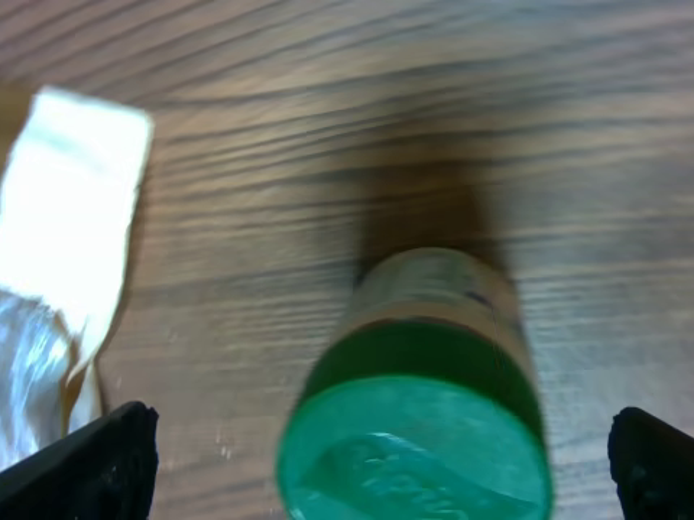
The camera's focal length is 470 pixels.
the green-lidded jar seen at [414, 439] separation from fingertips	0.6cm
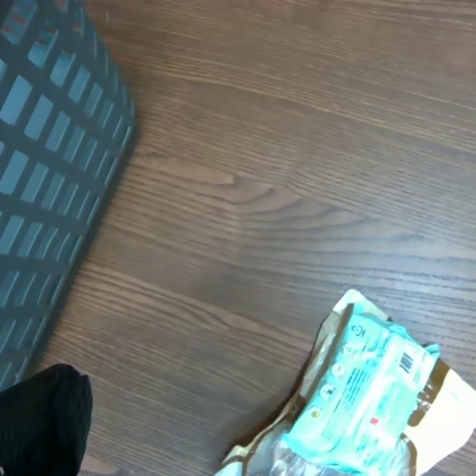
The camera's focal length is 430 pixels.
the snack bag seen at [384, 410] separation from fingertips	26.9cm
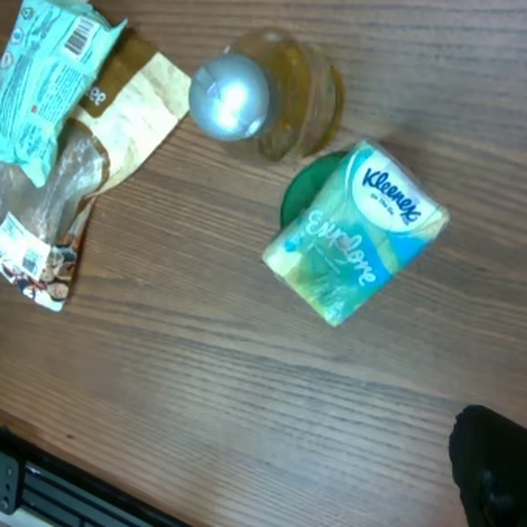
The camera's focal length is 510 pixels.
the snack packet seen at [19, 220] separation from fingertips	33.8cm
